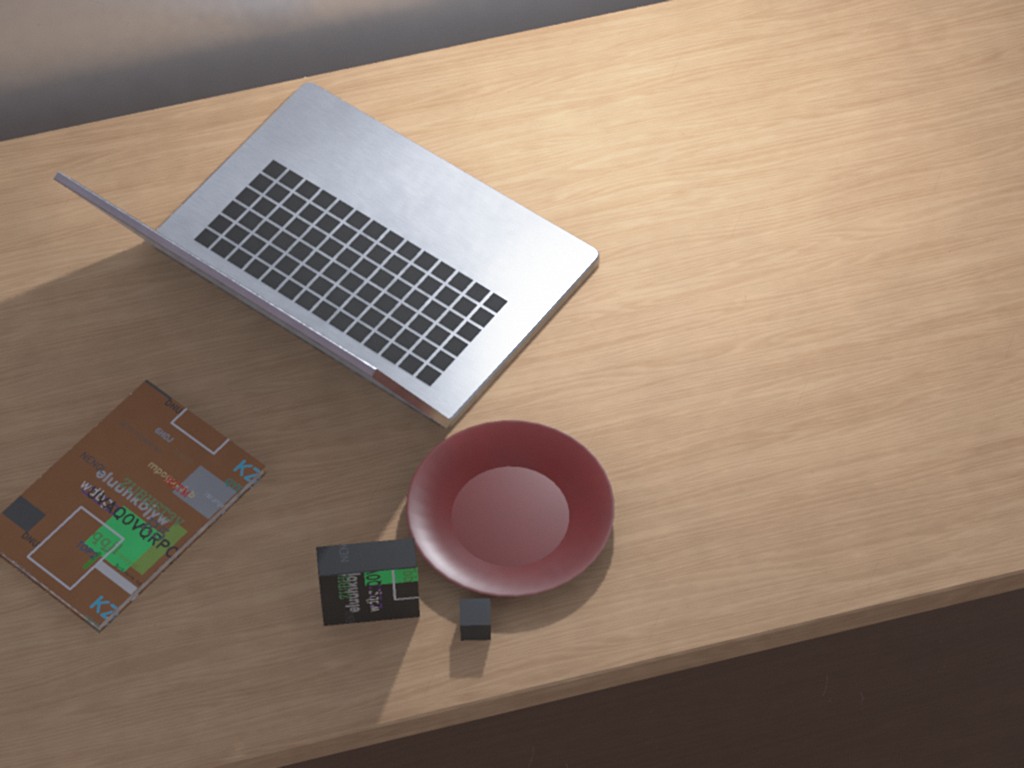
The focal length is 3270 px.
The estimated distance from the block seen at (475, 619) to the book seen at (124, 504) is 1.0 ft.
The estimated depth of the block seen at (475, 619) from the camera is 8.7 ft.
From the viewpoint of this photo, the book seen at (124, 504) is 9.0 ft away.
The distance from the camera to the laptop seen at (372, 252) is 9.4 ft.
The plate seen at (510, 508) lies at roughly 9.0 ft from the camera.
